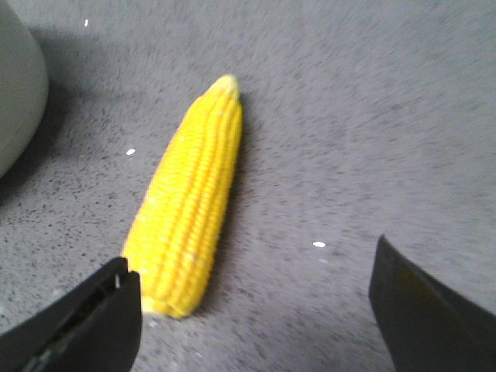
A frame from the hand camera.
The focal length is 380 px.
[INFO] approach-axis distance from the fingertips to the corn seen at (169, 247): 3.3 inches
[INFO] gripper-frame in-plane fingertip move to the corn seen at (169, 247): left 1.8 inches, then down 1.5 inches
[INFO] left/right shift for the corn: left 1.8 inches
